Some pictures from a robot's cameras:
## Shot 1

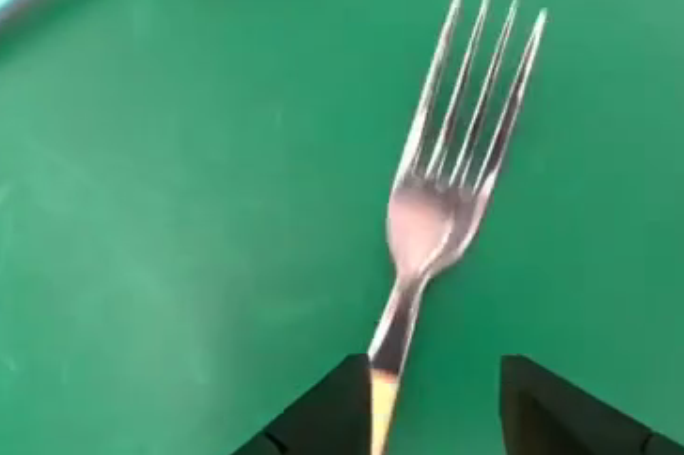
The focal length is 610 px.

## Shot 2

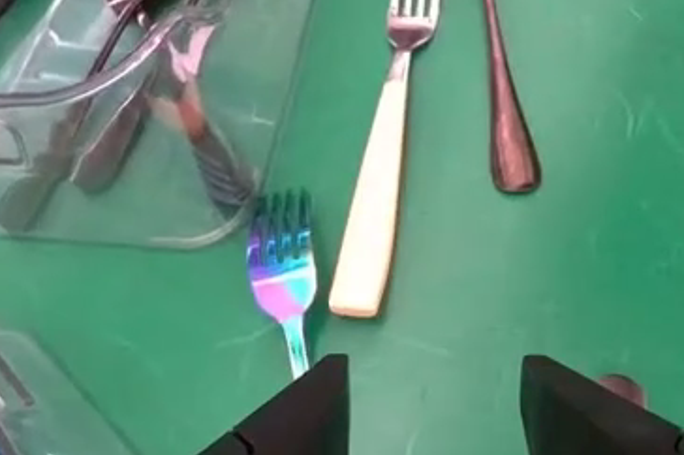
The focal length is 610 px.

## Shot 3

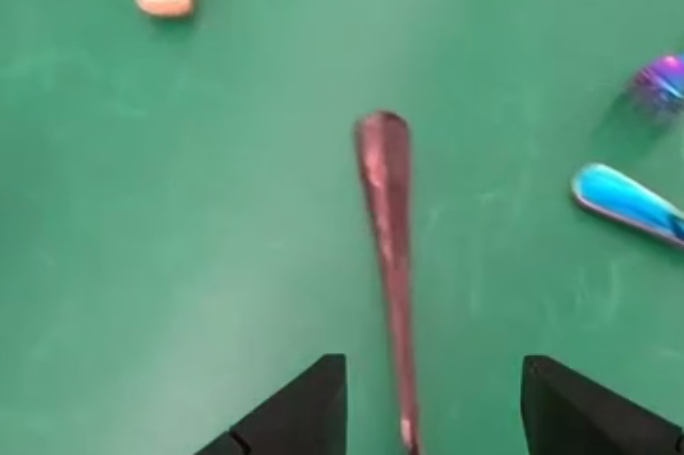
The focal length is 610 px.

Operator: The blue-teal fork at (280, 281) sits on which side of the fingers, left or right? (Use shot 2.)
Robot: left
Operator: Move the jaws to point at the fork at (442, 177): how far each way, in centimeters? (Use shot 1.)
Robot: 0.5 cm to the right and 2.8 cm up, roughly.
